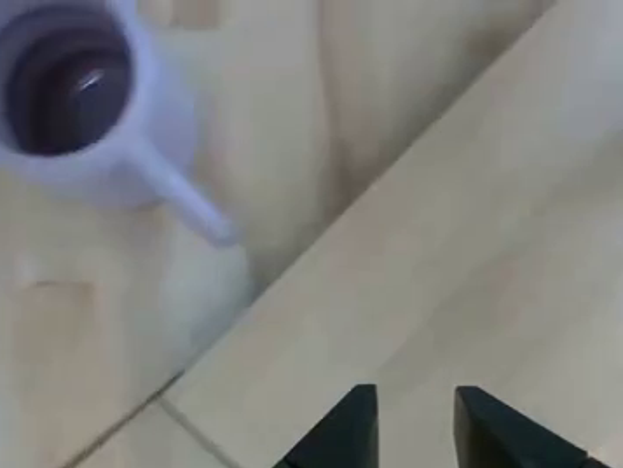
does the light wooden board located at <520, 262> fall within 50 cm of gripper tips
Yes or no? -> yes
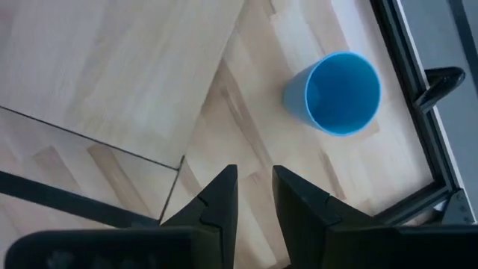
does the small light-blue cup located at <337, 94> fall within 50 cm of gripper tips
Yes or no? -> yes
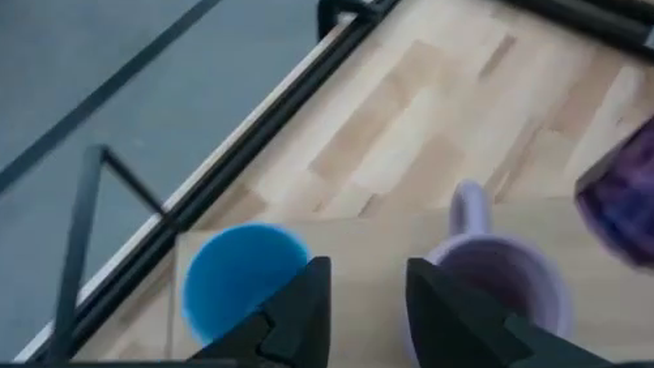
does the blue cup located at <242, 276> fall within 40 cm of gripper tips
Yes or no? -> yes
